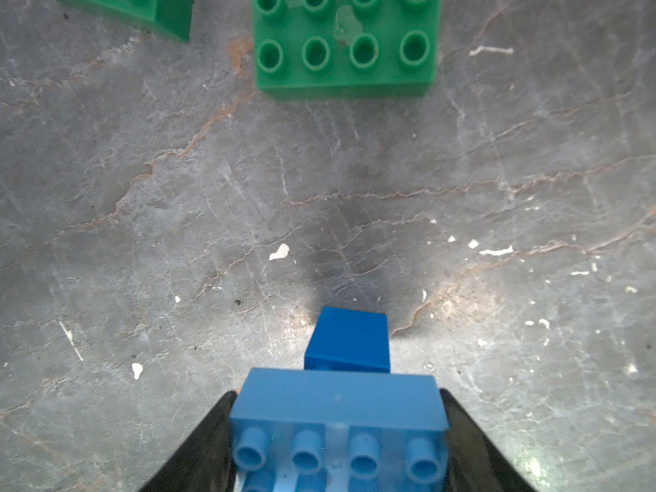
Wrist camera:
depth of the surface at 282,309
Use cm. In this image, the depth of the surface at 282,309 is roughly 14.2 cm.
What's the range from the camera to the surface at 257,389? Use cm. Measured from the camera, the surface at 257,389 is 8.7 cm away.
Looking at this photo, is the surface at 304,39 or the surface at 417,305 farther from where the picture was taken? Given the surface at 304,39 and the surface at 417,305, the farther one from the lens is the surface at 417,305.
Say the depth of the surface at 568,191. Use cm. The depth of the surface at 568,191 is 10.7 cm.
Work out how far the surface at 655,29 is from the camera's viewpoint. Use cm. As far as I can tell, the surface at 655,29 is 9.1 cm from the camera.
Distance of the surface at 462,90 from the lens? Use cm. Along the camera's viewing axis, the surface at 462,90 is 10.6 cm out.
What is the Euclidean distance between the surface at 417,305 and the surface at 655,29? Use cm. distance from the surface at 417,305 to the surface at 655,29 is roughly 12.6 cm
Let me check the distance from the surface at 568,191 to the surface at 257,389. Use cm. The distance separating the surface at 568,191 and the surface at 257,389 is roughly 13.6 cm.
